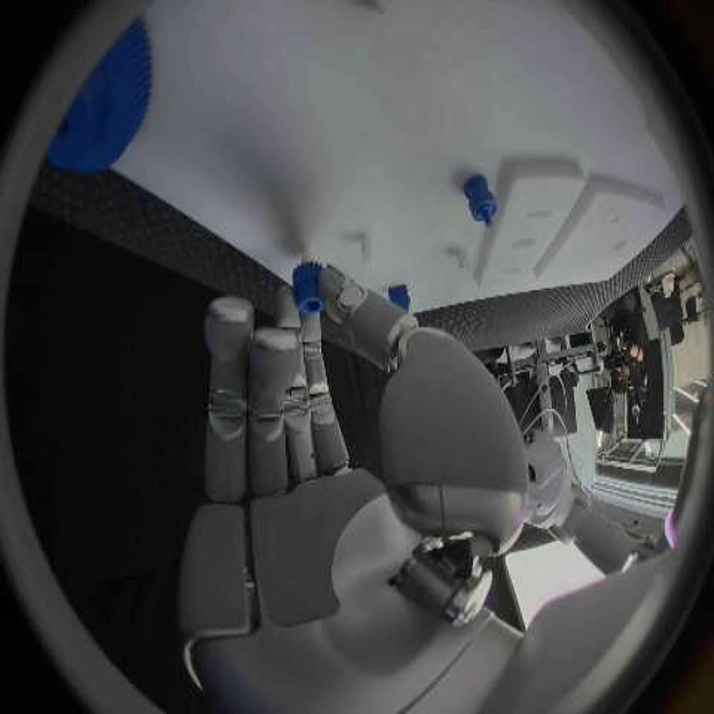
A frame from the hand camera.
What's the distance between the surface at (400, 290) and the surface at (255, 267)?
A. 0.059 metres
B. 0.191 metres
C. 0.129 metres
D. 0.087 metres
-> C
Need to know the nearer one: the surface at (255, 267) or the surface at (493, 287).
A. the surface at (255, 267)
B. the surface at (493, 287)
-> A
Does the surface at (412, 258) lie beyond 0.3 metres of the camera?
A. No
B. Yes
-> A
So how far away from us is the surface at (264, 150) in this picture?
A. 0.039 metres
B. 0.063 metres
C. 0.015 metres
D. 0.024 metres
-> B
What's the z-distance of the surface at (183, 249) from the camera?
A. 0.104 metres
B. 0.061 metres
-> A
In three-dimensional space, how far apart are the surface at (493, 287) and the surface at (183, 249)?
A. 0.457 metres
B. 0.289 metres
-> B
